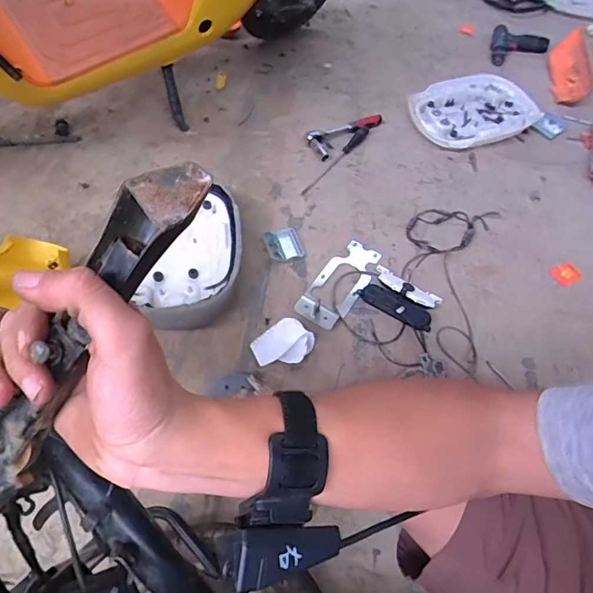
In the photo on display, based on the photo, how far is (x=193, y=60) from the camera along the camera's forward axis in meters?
1.359

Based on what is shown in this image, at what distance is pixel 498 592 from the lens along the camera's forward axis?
0.345 meters

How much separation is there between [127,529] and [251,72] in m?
1.453

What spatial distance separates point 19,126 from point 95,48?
301 mm

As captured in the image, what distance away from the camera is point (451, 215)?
114.0 cm

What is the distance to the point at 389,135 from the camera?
1.310 metres

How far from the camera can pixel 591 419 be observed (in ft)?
0.850

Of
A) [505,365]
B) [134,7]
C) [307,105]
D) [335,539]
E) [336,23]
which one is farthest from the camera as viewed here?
[336,23]

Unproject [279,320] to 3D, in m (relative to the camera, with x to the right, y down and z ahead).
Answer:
(-0.036, 0.050, 0.912)

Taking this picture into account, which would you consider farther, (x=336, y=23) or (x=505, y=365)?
(x=336, y=23)

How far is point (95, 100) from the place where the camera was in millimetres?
1265

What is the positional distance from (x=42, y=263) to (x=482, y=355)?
918 millimetres

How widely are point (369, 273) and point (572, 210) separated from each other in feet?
2.100

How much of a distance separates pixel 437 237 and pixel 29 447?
993 mm

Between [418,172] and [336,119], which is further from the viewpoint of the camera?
[336,119]

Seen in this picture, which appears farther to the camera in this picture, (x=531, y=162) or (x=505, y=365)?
(x=531, y=162)

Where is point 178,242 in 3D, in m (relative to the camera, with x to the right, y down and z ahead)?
(-0.242, -0.110, 0.910)

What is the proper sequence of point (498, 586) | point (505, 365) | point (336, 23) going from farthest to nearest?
1. point (336, 23)
2. point (505, 365)
3. point (498, 586)

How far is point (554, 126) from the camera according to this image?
139.6cm

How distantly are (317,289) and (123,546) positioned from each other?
71.3 cm

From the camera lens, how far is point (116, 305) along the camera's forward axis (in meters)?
0.203

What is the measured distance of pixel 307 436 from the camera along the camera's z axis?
0.255 metres

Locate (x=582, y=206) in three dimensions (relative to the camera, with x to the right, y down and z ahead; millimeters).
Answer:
(780, -246, 1212)
